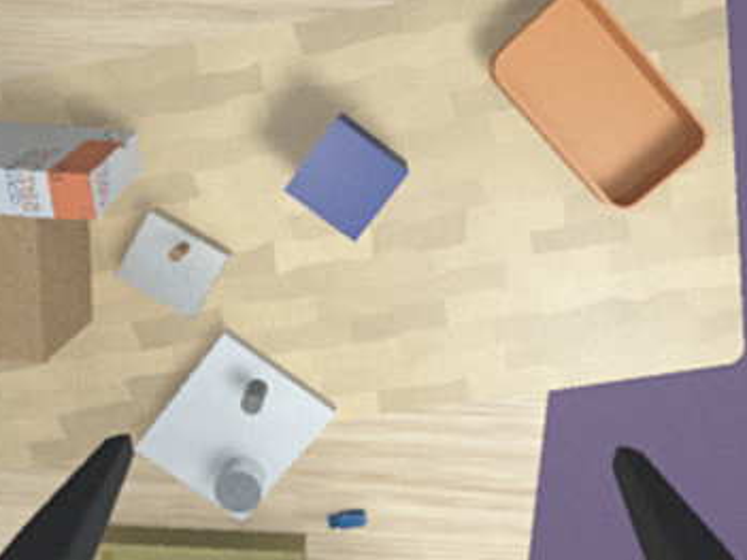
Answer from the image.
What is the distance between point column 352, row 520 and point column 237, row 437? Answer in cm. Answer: 11.9
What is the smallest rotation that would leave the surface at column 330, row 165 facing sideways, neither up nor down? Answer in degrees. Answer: 90
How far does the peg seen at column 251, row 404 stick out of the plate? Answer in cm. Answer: 2.5
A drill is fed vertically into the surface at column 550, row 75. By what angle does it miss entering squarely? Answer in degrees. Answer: 0
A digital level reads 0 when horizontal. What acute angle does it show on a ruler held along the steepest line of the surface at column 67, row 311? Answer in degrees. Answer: 90
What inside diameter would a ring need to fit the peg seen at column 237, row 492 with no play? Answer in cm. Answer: 3.7
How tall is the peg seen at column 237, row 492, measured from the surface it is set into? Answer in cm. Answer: 1.9
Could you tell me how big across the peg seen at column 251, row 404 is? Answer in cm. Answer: 1.7
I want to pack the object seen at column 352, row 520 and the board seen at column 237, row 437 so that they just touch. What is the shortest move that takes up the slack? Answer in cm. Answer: 5.4
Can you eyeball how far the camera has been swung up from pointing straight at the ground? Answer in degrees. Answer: 19
